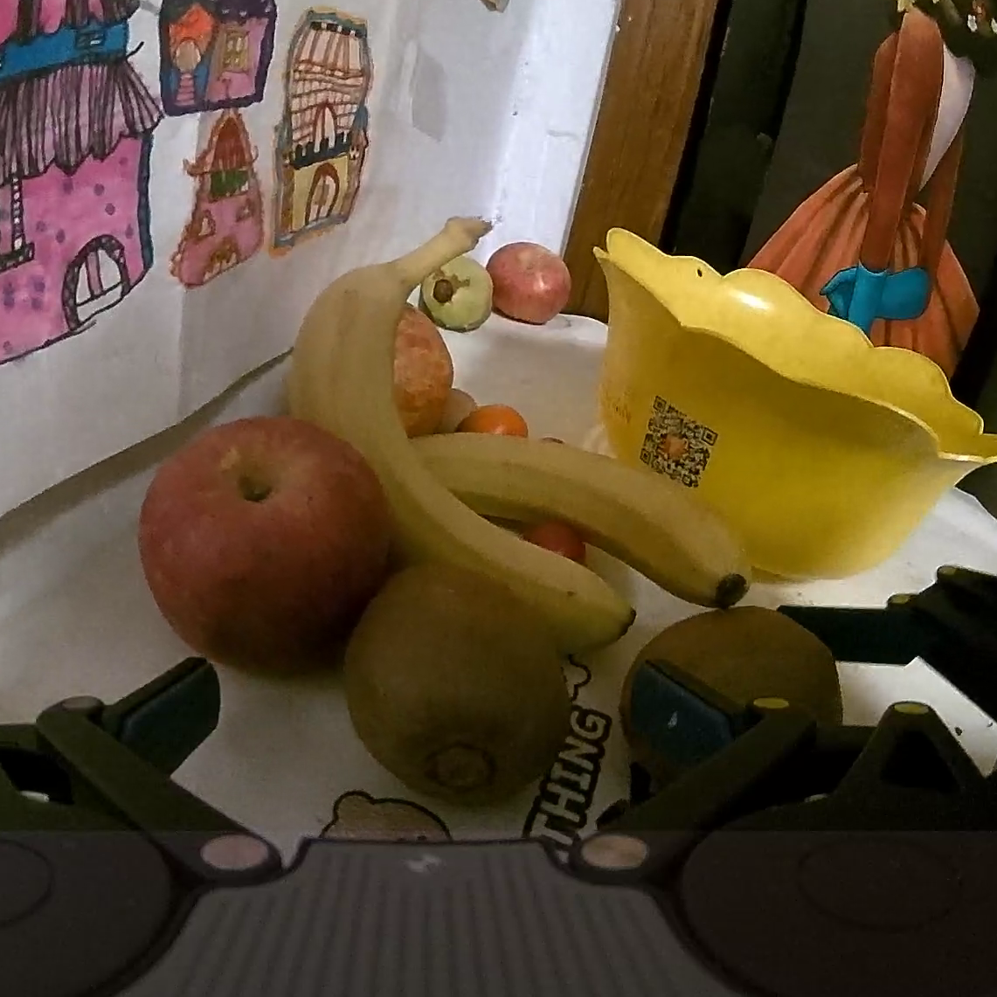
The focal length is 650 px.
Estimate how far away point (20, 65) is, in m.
0.101
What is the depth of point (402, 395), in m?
0.243
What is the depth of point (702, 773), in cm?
7.5
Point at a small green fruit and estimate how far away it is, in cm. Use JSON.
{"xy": [455, 297], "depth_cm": 41.3}
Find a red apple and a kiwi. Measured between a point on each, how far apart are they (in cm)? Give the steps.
Red apple: pixel (266, 522), depth ≈ 14.9 cm
Kiwi: pixel (451, 672), depth ≈ 13.1 cm
Offset in the image plane ≈ 5.2 cm
Depth offset = 14.9 - 13.1 = 1.8 cm
Distance = sqrt(offset in the image plane^2 + depth offset^2) = sqrt(5.2^2 + 1.8^2) = 5.5 cm
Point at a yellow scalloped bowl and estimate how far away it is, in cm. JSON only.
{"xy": [820, 439], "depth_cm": 18.5}
